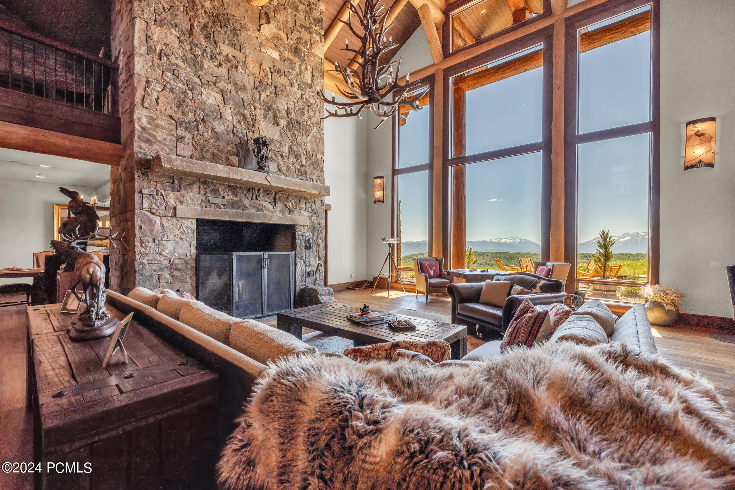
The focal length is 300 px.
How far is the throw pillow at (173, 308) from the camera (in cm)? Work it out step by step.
Endpoints: (156, 309), (190, 301)
True size: about 22.5 cm
Size in the image = sqrt((190 - 156)^2 + (309 - 301)^2) = 35 px
Distance from the camera = focal length * true size / size in the image = 300 * 22.5 / 35 = 192.9 cm
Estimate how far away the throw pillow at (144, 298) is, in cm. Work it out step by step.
Endpoints: (131, 290), (158, 301)
True size: about 22.7 cm
Size in the image = sqrt((158 - 131)^2 + (301 - 290)^2) = 29 px
Distance from the camera = focal length * true size / size in the image = 300 * 22.7 / 29 = 234.8 cm
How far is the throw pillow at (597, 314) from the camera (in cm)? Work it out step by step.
Endpoints: (572, 311), (611, 334)
True size: about 26.3 cm
Size in the image = sqrt((611 - 572)^2 + (334 - 311)^2) = 45 px
Distance from the camera = focal length * true size / size in the image = 300 * 26.3 / 45 = 175.3 cm
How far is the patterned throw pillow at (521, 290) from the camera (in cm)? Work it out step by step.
Endpoints: (513, 285), (532, 293)
True size: about 22.1 cm
Size in the image = sqrt((532 - 513)^2 + (293 - 285)^2) = 21 px
Distance from the camera = focal length * true size / size in the image = 300 * 22.1 / 21 = 315.7 cm
